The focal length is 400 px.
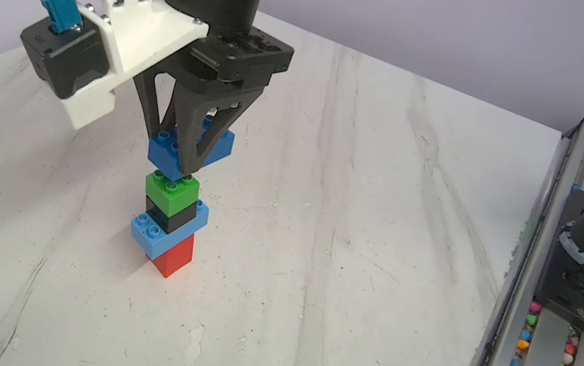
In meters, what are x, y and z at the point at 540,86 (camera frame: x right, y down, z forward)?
(0.375, -0.146, 0.767)

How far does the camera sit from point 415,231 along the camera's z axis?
0.493 m

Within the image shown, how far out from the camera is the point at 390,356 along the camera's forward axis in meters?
0.375

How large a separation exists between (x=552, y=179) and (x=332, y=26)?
0.454m

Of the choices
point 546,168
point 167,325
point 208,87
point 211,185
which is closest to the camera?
point 208,87

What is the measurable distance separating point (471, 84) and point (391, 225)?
42.6cm

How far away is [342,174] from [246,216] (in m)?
0.149

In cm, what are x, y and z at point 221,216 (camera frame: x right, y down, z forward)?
(-7.8, 3.4, 43.1)

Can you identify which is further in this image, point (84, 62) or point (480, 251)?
point (480, 251)

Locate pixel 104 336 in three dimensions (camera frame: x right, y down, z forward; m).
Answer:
(-0.153, 0.119, 0.306)

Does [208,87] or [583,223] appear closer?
[208,87]

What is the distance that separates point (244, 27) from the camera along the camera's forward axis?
0.803 feet

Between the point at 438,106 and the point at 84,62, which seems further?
the point at 438,106

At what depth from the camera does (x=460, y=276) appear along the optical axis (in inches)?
18.19

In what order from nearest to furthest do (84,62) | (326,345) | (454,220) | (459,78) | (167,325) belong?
1. (84,62)
2. (167,325)
3. (326,345)
4. (454,220)
5. (459,78)

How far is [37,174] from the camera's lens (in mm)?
398

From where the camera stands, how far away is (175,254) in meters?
0.354

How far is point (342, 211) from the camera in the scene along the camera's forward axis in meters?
0.486

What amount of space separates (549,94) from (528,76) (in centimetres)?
4.0

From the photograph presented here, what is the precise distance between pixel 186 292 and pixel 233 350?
0.062 m

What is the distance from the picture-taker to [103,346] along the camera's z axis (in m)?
0.300

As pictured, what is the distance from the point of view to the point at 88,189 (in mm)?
405

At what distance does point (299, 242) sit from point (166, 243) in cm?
15.3
